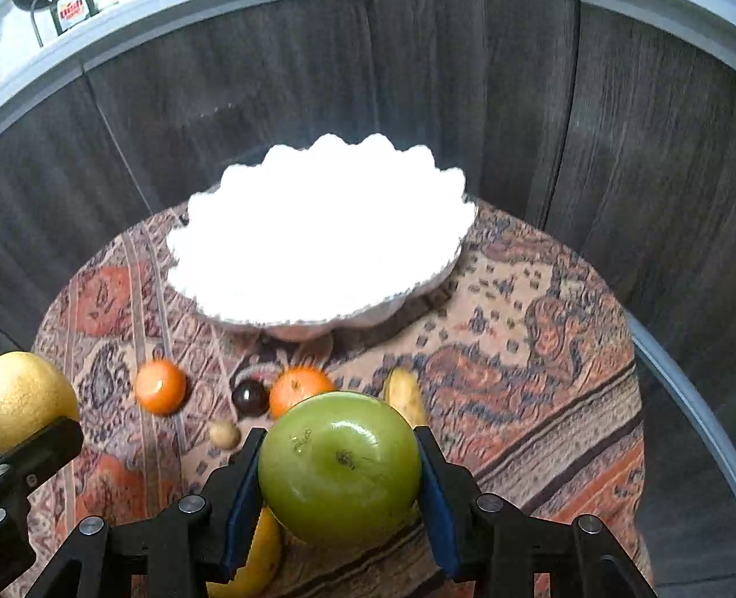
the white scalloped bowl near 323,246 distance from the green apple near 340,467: 30.1 cm
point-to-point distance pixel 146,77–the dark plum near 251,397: 47.2 cm
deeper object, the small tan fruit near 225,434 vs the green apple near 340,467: the small tan fruit
